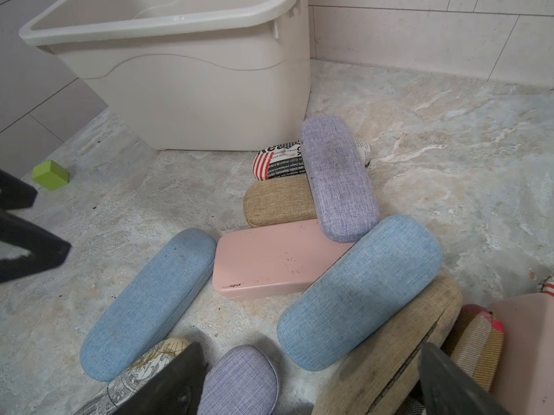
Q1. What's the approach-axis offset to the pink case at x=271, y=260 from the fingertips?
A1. 142 mm.

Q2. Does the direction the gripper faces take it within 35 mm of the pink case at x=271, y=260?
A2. No.

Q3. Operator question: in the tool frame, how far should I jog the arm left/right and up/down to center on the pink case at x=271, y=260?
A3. Left: 41 mm / down: 59 mm.

